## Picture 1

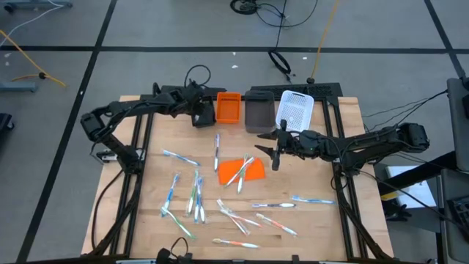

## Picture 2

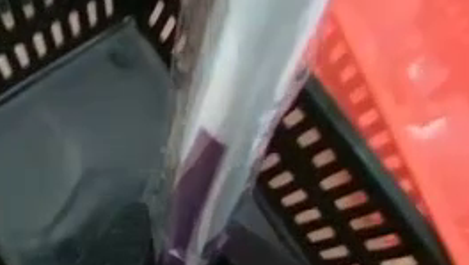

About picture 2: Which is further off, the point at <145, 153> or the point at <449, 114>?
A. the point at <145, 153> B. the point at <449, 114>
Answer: B.
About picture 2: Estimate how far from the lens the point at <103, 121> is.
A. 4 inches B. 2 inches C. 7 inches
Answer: C.
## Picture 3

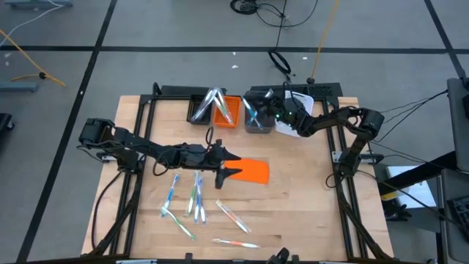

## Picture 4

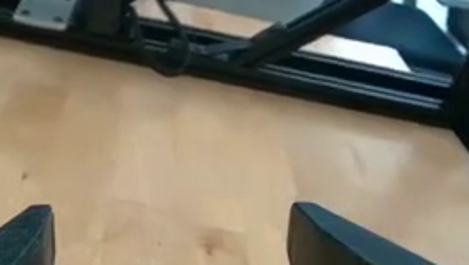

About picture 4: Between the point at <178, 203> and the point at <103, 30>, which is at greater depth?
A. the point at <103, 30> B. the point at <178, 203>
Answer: A.
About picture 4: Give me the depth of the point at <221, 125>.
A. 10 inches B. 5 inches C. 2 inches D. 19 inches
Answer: D.
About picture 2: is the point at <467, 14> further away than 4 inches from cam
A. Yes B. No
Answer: A.
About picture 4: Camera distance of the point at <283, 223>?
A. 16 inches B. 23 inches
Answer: A.
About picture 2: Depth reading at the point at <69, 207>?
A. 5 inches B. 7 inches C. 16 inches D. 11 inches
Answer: B.
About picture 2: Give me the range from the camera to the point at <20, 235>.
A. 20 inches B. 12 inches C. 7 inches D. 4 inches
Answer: C.
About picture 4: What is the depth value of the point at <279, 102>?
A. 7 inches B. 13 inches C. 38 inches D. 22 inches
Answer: D.
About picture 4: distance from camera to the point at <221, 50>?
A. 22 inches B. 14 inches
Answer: A.
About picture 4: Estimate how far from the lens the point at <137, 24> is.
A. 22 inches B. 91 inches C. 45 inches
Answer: A.
